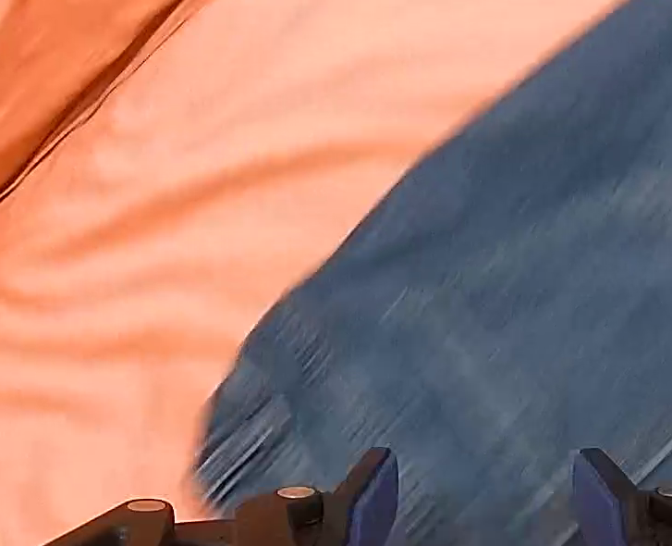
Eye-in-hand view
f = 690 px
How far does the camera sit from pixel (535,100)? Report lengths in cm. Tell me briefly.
Its depth is about 32.9 cm.
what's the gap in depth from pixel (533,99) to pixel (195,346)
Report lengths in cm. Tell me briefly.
Looks like 8.8 cm.
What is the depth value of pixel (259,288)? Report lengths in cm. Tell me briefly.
Pixel (259,288) sits about 40.5 cm away.
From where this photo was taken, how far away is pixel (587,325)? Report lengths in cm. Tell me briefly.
I'd estimate 26.2 cm.
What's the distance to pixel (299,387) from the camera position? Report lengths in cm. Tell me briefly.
Roughly 31.0 cm.
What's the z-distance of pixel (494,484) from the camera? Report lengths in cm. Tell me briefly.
Depth: 24.3 cm.
